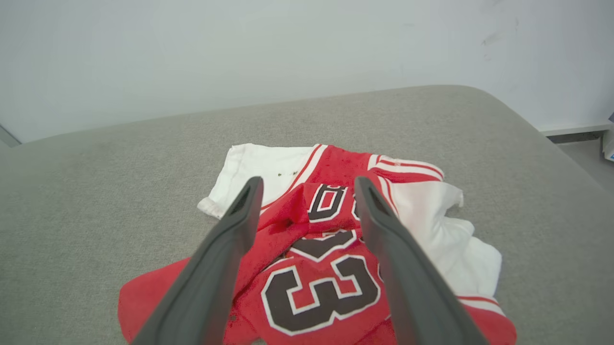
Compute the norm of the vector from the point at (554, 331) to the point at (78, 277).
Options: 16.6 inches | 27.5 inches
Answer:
16.6 inches
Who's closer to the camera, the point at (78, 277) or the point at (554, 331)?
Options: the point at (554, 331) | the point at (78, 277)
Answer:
the point at (554, 331)
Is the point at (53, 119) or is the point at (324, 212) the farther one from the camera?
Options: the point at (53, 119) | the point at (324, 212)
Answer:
the point at (53, 119)
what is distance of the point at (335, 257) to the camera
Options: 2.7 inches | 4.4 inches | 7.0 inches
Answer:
7.0 inches
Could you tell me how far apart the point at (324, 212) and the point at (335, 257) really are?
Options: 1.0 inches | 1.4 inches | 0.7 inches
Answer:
1.4 inches
